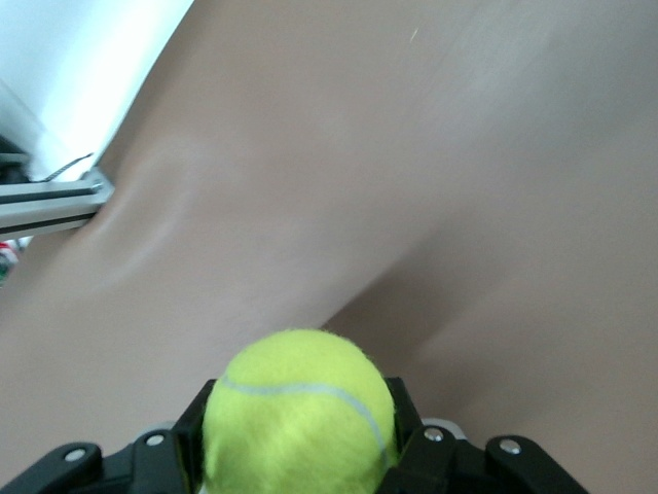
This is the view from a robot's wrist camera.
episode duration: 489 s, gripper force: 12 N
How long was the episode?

The episode lasted 489 s.

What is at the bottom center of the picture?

A tennis ball

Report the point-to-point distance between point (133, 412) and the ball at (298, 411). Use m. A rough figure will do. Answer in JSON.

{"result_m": 0.51}

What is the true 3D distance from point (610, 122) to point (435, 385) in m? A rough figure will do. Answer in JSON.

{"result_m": 0.29}

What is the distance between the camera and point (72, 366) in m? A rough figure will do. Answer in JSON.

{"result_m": 0.52}

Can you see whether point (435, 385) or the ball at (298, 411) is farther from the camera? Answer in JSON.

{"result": "point (435, 385)"}

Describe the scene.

A black gripper with silver screws holds a fuzzy yellow-green object with a pale curved line at the bottom of the view. Behind it is a plain beige-brown surface with soft shadows. At the left edge there is a metal bar, a thin dark wire and a bright white area.

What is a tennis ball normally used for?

It is normally hit back and forth with rackets in a game of tennis.

